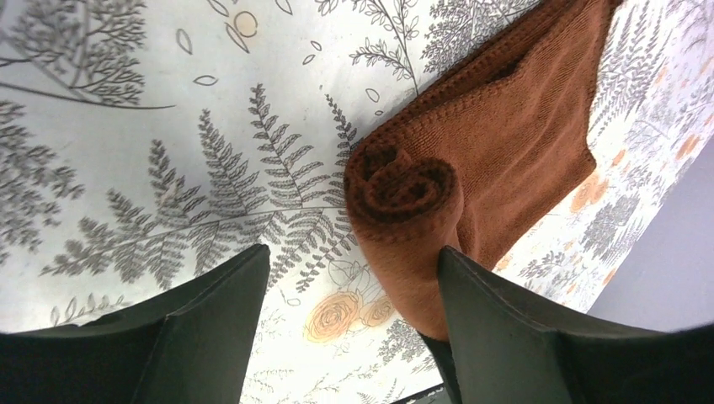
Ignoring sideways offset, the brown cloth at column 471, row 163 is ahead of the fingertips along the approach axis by 7 centimeters.
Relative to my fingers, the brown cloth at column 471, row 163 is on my right.
